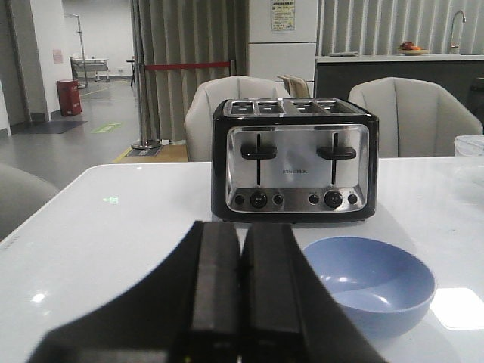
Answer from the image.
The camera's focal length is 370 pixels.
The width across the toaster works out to 25.0 cm.
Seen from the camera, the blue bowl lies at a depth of 41.7 cm.
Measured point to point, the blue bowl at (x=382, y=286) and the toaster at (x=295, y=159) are 21.7 cm apart.
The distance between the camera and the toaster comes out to 56.0 cm.
